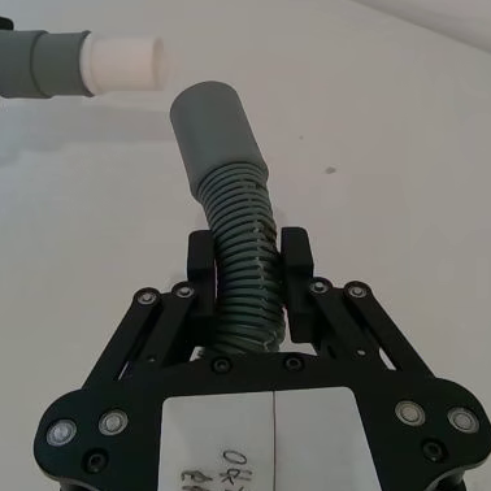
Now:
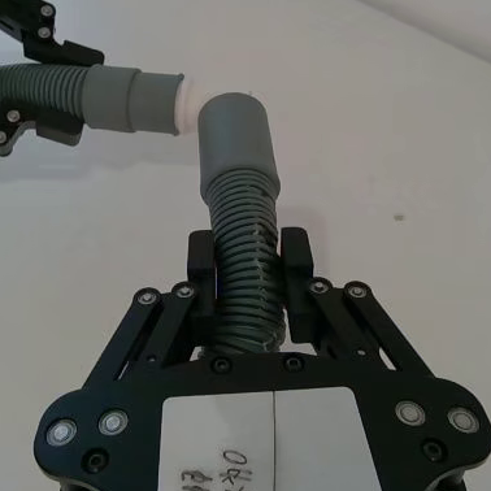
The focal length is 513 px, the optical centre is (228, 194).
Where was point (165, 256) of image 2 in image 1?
[104, 235]
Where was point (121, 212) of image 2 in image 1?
[55, 197]
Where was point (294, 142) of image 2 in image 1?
hidden
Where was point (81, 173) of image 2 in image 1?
[9, 163]
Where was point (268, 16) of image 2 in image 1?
out of view
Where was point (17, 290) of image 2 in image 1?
out of view
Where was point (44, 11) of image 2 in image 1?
out of view
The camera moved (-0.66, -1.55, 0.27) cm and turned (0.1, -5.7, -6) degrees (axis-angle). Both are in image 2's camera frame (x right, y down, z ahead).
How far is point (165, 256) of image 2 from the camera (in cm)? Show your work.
In image 1: (104, 235)
Lens distortion: small
With the camera's turn undone = (104, 235) rotated by (-0.1, 5.7, 6) degrees = (153, 225)
Parallax in y = 225 - 256 = -31 px
Pixels from centre = 225 - 194 = 31 px
Depth = (focal length * move down - pixels from centre * move ahead) / parallax = (513 * (-1.55) - 31 * 0.27) / (-31) = (-795.15 - 8.37) / (-31) = -803.52 / (-31) = 25.9 cm
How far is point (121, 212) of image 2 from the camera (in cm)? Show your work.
In image 1: (55, 197)
Lens distortion: small
With the camera's turn undone = (55, 197) rotated by (-0.1, 5.7, 6) degrees = (111, 183)
Parallax in y = 183 - 212 = -29 px
Pixels from centre = 183 - 194 = -11 px
Depth = (focal length * move down - pixels from centre * move ahead) / parallax = (513 * (-1.55) - (-11) * 0.27) / (-29) = (-795.15 - (-2.97)) / (-29) = -792.18 / (-29) = 27.3 cm
